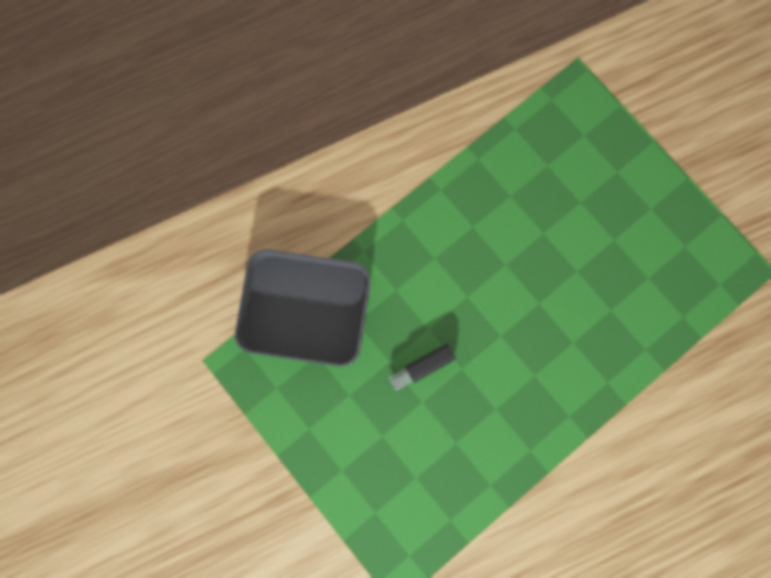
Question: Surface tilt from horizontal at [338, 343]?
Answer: ~0 deg

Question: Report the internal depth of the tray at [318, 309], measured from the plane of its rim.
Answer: ~2.0 centimetres

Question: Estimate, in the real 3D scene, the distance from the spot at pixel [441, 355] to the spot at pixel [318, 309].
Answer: ~10.5 centimetres

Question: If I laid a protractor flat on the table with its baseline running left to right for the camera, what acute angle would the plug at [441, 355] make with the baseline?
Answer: ~29 deg

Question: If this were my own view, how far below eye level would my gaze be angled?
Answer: ~83 deg

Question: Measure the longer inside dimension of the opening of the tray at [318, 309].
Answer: ~9.3 centimetres

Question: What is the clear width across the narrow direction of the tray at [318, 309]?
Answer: ~7.8 centimetres

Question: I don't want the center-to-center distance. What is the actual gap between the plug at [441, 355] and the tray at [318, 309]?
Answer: ~2.9 centimetres

